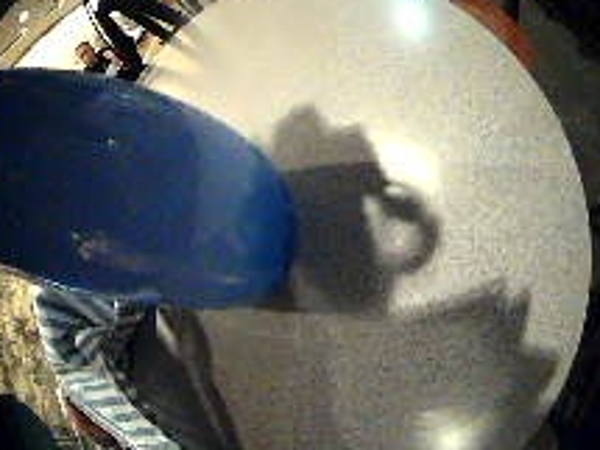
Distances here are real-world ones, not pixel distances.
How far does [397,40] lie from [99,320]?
8.65 inches

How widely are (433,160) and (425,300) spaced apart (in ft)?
0.132

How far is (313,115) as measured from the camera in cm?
7.9

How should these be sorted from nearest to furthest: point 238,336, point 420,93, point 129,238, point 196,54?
point 129,238
point 420,93
point 238,336
point 196,54

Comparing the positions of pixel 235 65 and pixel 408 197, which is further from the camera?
pixel 235 65

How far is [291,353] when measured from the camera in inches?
2.74

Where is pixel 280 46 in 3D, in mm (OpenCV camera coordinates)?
(-9, -104, 97)

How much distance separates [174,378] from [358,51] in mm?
203

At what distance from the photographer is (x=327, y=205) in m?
0.071

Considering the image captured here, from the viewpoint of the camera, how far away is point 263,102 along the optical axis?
0.312ft

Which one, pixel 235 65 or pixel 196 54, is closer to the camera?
pixel 235 65

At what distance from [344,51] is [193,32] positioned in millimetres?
272

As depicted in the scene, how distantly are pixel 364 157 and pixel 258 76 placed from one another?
0.274ft

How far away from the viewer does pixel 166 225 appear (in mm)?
25

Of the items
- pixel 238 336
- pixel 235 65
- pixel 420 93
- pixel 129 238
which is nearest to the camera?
pixel 129 238

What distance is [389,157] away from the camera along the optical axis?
6.3 cm

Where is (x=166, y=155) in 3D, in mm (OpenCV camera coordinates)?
(-17, -9, 23)

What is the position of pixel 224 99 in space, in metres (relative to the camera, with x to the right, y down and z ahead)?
(-0.046, -0.080, 0.114)

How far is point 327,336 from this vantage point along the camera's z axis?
0.065 metres

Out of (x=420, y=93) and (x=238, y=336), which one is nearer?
(x=420, y=93)

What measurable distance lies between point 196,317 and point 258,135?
9.7 cm

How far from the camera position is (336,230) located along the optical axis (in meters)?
0.069

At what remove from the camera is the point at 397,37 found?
2.49 inches
